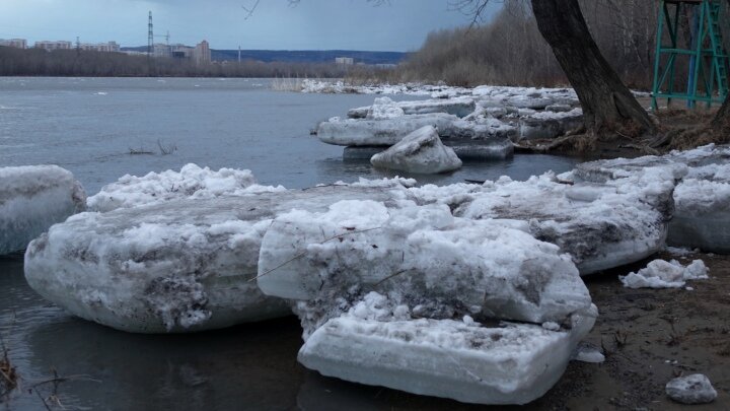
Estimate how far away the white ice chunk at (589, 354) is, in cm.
358.6
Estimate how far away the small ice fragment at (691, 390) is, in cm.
312.9
